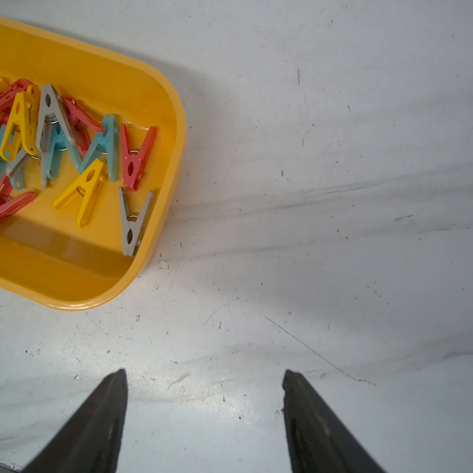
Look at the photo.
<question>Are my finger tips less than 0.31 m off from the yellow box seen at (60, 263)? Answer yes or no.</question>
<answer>yes</answer>
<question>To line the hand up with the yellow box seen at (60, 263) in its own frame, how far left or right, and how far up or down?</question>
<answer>left by 0.130 m, down by 0.036 m</answer>
